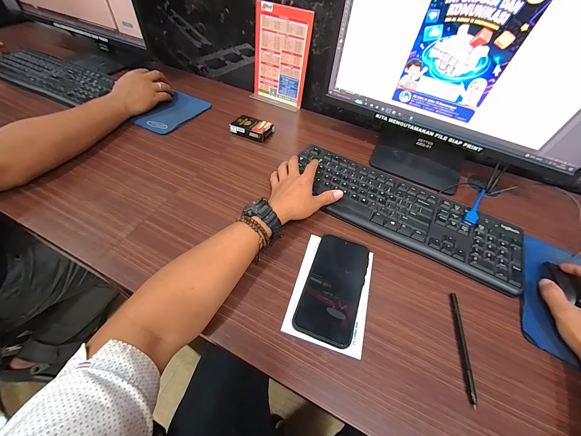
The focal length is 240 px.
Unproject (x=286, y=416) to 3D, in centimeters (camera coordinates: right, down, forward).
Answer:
(-1.4, 69.9, 86.1)

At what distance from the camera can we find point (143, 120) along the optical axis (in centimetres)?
59.5

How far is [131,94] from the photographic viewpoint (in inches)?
22.51

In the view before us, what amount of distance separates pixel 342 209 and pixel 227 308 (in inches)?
10.07

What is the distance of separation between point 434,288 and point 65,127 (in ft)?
2.34

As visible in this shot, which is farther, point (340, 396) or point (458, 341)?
point (458, 341)

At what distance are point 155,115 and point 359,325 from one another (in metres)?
0.65

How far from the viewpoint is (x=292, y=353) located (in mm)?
312

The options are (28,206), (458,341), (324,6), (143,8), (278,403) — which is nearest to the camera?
(458,341)

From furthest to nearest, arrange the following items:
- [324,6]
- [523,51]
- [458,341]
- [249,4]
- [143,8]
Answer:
[143,8] → [249,4] → [324,6] → [523,51] → [458,341]

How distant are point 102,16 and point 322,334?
979 millimetres

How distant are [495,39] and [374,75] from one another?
0.615 ft

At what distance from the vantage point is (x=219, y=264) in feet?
1.02

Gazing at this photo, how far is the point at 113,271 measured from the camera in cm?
36.5

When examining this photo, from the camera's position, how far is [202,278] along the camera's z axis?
11.64 inches

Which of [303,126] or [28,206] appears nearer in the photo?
[28,206]

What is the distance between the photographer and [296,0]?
1.811 ft

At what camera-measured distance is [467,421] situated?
282mm

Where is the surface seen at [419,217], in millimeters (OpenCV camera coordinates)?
(234, 0, 443)

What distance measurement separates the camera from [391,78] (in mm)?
479

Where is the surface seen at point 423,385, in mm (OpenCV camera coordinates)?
(162, 204, 299)

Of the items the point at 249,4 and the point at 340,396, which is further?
the point at 249,4

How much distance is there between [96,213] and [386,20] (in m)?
0.61
